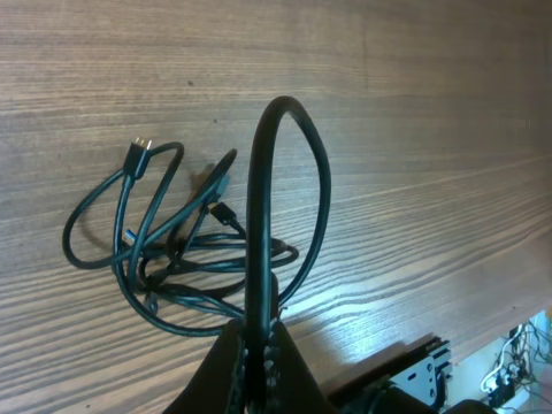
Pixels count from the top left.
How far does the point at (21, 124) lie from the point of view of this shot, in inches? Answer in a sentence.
Its depth is about 11.0 in.

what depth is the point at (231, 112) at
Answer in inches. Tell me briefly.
Roughly 14.6 in.

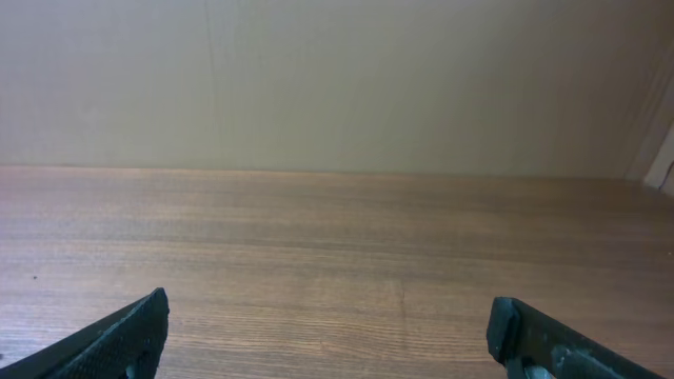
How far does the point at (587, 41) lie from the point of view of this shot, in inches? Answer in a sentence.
Its depth is about 20.7 in.

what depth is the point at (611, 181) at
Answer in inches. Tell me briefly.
Roughly 23.9 in.

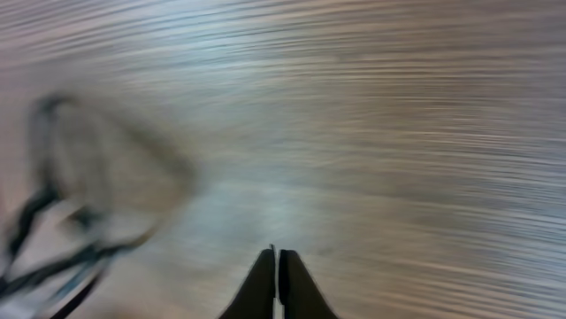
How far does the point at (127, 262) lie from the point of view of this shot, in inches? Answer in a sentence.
Its depth is about 10.2 in.

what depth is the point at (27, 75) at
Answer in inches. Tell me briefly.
Roughly 7.9 in.

